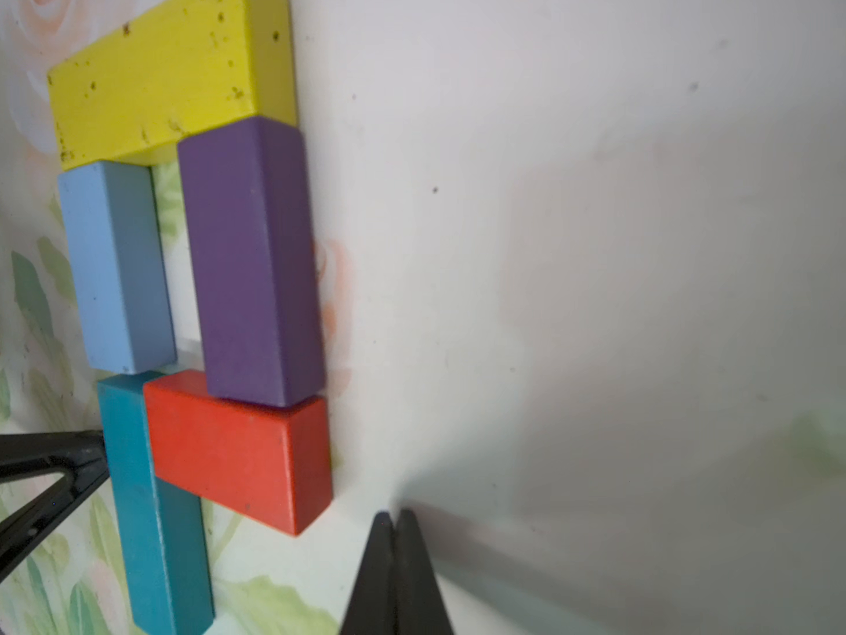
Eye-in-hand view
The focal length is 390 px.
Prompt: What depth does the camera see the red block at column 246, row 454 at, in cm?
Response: 10.1

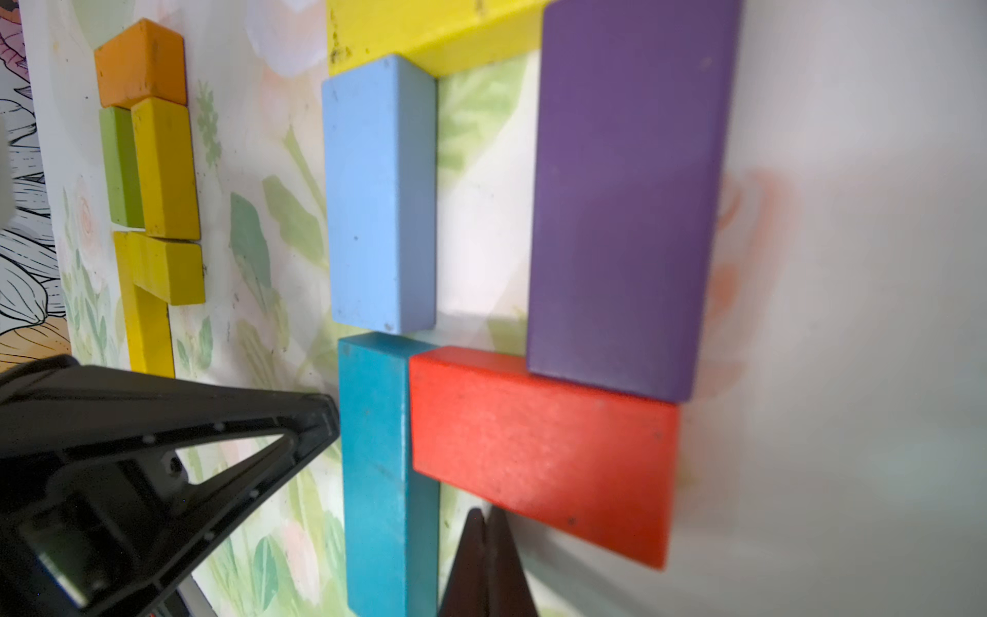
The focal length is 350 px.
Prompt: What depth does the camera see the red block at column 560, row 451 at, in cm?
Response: 7.0

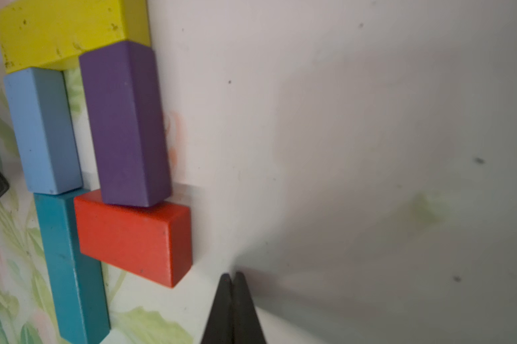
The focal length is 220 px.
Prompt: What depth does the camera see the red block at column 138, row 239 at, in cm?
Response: 9.9

